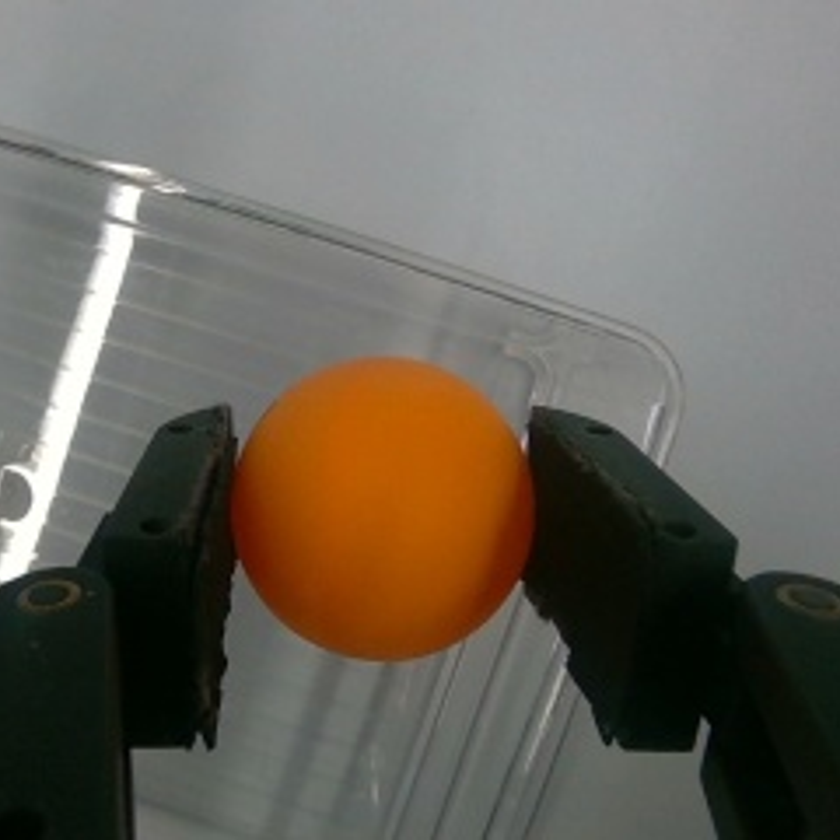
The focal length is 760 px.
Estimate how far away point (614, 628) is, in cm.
7.0
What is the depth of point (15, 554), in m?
0.21
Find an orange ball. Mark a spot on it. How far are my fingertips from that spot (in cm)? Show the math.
Where the fingertips would meet: at (379, 470), depth ~ 11.4 cm
Orange ball: at (383, 477), depth ~ 7.7 cm
Forward = object depth - fingertip depth = 7.7 - 11.4 = -3.7 cm
Right of the fingertips ~ -0.3 cm
Down from the fingertips ~ -0.2 cm
Distance = sqrt(forward**2 + right**2 + down**2) = sqrt((-3.7)**2 + (-0.3)**2 + (-0.2)**2) = 3.7 cm
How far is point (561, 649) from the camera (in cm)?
19.8
